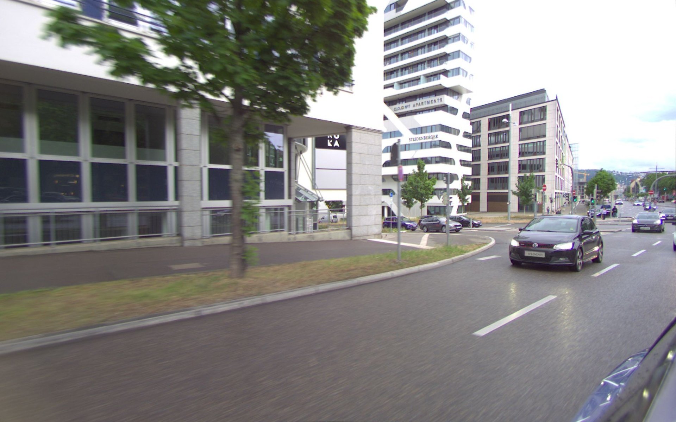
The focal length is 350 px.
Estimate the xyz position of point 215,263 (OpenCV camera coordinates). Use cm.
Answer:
(-290, 133, 857)

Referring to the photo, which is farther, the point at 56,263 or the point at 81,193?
the point at 81,193

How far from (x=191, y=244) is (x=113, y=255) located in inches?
95.7

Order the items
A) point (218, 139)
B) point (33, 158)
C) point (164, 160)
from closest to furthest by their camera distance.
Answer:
point (218, 139), point (33, 158), point (164, 160)

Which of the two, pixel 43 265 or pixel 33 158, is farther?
pixel 33 158

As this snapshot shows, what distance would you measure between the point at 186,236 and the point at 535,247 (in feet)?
33.1

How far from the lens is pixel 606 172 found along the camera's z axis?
6895cm

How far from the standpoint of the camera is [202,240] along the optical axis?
11.4 m

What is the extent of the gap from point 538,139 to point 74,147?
268ft

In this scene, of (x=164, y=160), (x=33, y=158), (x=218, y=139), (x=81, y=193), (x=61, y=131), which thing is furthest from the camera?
(x=61, y=131)

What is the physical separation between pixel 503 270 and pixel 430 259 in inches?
70.3

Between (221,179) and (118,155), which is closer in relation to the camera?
(118,155)

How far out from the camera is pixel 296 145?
22493 millimetres

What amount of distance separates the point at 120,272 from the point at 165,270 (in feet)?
2.73

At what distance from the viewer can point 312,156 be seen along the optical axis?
91.4ft

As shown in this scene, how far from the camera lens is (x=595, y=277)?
7912 millimetres

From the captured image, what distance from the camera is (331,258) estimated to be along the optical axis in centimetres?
950

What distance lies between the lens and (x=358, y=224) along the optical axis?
16.3 meters

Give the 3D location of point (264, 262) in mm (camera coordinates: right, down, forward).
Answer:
(-1778, 1379, 9057)

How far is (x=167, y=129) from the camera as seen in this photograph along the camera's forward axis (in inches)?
490

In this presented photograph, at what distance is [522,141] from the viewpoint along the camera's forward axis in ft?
252

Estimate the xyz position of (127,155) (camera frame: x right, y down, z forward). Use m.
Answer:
(-6.86, -1.65, 11.63)

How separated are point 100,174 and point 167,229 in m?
2.90
